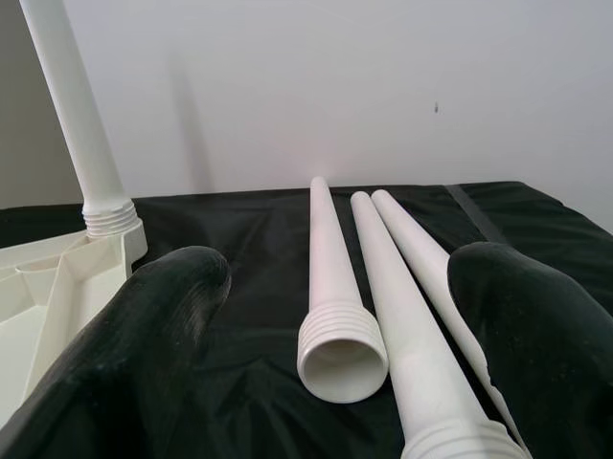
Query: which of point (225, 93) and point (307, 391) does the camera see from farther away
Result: point (225, 93)
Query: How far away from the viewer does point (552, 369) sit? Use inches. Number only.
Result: 2.5
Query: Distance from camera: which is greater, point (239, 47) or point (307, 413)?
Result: point (239, 47)
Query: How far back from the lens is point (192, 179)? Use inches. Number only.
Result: 23.5
